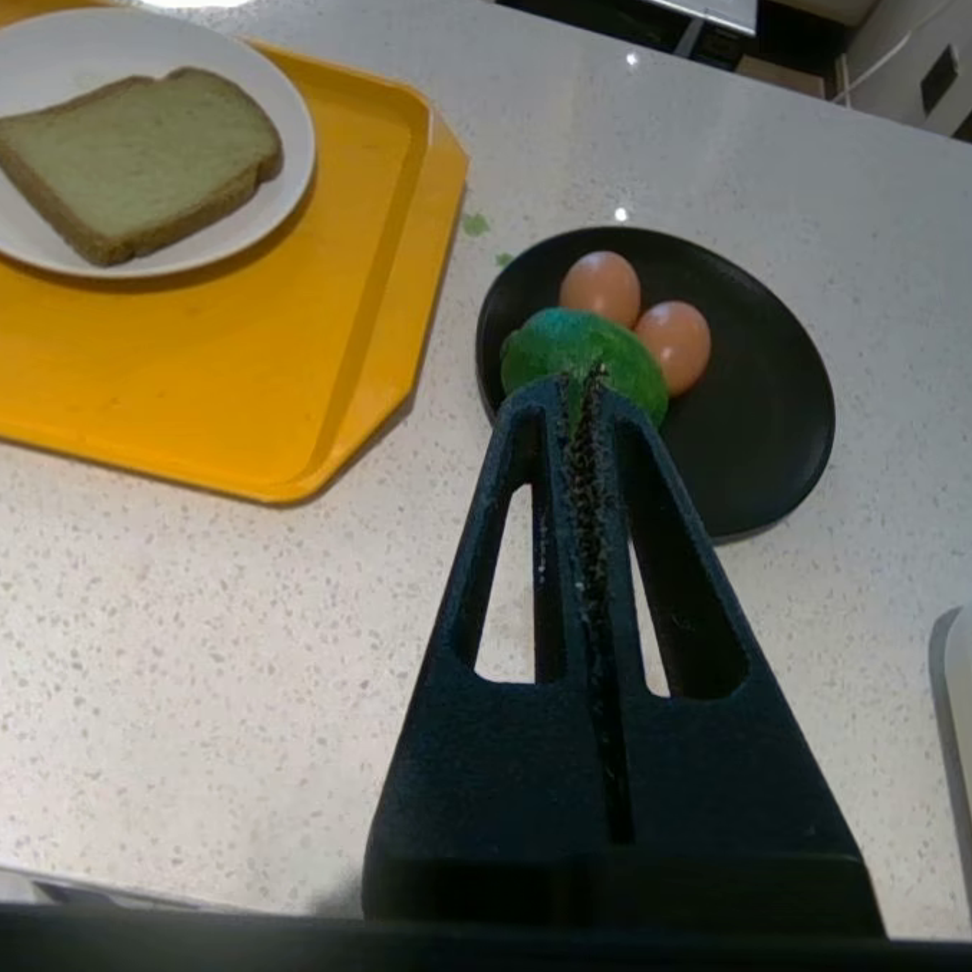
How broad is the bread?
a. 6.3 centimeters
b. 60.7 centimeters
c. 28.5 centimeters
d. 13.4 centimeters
d

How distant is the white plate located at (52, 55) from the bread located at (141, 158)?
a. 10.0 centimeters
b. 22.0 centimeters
a

